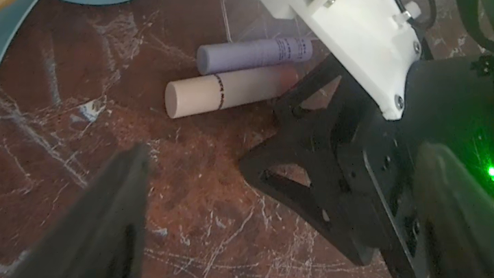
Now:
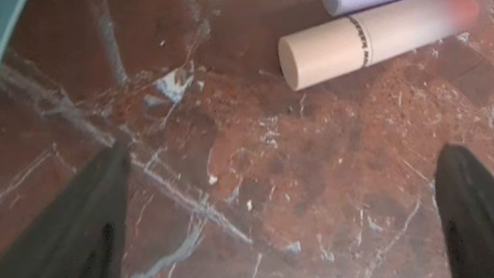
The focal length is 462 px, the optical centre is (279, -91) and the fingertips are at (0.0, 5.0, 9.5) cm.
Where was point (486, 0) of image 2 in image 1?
[302, 77]
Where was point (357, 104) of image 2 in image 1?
[215, 138]
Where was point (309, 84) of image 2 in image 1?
[183, 114]
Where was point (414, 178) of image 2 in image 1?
[250, 194]
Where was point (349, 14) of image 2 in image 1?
[214, 73]
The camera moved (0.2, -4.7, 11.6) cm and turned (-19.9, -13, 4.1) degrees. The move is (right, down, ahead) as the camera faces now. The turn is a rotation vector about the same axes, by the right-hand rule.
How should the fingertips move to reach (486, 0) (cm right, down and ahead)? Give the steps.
In image 1: (302, 77)
Lens distortion: small, but non-square pixels can throw off triangulation
Depth by eye ≈ 21.6 cm
Right of the camera ≈ 9.7 cm
Down from the camera ≈ 4.0 cm
Offset = (right, down, depth) - fingertips = (9.7, 4.0, 21.6) - (0.0, 5.0, 9.5) = (9.7, -1.0, 12.1) cm
Between the fingers? no
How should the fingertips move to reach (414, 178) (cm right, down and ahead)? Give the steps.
In image 1: (250, 194)
Lens distortion: small
With the camera's turn undone = (250, 194) rotated by (19.9, 13, -4.1) degrees = (366, 5)
Shift in y = 5 - 178 = -173 px
Pixels from centre = 5 - (-91) = 96 px
Depth = (focal length * move down - pixels from centre * move ahead) / shift = (462 * (-4.7) - 96 * 11.6) / (-173) = (-2171.4 - 1113.6) / (-173) = -3285 / (-173) = 19.0 cm
Right of the camera ≈ 5.6 cm
Down from the camera ≈ 10.3 cm
Offset = (right, down, depth) - fingertips = (5.6, 10.3, 19.0) - (0.0, 5.0, 9.5) = (5.6, 5.3, 9.5) cm
Between the fingers? no
